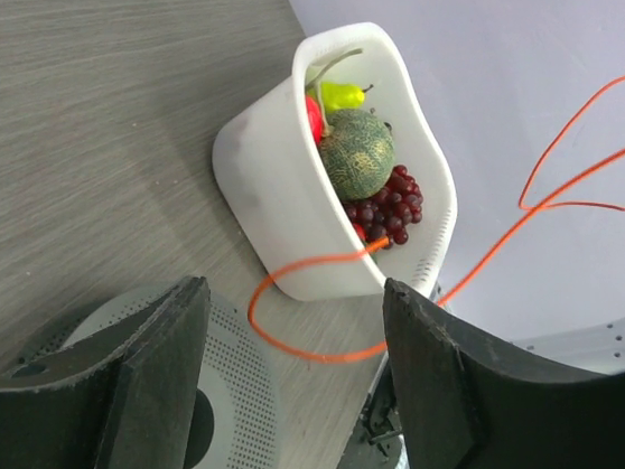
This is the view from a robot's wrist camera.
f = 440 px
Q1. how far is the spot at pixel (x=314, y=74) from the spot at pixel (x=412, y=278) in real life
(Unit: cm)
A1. Best guess: 27.5 cm.

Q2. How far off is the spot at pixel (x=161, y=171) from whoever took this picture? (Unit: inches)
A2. It's about 16.4 in away.

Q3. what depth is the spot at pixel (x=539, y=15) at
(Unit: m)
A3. Depth: 0.634 m.

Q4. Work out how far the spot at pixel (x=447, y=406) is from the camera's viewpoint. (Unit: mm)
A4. 81 mm from the camera.

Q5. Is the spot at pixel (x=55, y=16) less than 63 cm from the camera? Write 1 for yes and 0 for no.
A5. 1

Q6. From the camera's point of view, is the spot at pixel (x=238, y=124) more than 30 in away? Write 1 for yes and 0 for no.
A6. 0

